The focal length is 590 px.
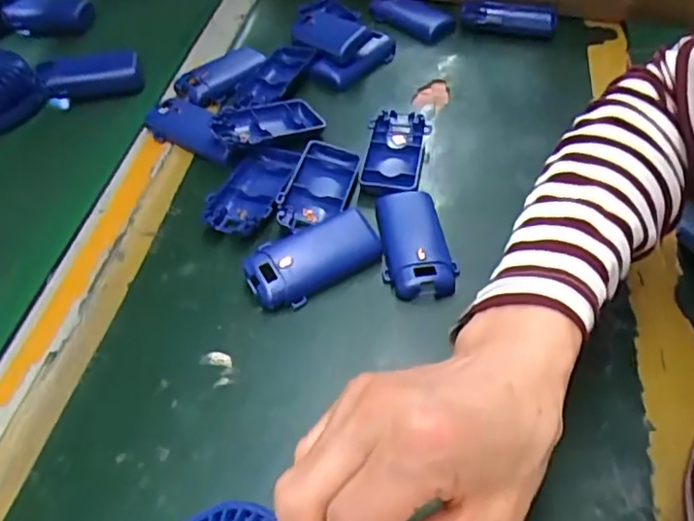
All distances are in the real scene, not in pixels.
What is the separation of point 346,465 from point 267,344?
187 millimetres

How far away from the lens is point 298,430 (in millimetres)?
331

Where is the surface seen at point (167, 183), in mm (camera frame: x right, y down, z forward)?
(-146, -63, 479)

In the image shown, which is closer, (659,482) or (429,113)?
(659,482)

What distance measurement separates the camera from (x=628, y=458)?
322 millimetres

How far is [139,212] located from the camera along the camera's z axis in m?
0.454

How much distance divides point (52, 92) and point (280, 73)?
8.73 inches

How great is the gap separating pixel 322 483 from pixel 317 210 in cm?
27.8

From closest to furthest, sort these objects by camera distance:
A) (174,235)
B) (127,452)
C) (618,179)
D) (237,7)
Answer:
(618,179) → (127,452) → (174,235) → (237,7)

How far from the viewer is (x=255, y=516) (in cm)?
25.6

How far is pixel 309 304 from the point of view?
0.398 metres

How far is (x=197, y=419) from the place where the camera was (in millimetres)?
347

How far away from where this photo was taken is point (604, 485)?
31.3cm

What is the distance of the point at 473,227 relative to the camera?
1.465ft

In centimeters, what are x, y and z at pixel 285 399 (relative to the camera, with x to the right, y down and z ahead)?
(-3.6, 8.3, 35.1)

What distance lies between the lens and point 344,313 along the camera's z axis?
396 millimetres

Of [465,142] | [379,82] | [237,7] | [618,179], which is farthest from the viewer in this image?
[237,7]

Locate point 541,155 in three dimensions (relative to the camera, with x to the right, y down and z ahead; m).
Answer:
(0.162, -0.088, 0.493)

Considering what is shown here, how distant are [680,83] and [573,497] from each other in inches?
8.62

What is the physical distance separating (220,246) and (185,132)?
126 mm

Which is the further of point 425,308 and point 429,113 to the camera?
point 429,113

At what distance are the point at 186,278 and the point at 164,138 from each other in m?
0.166
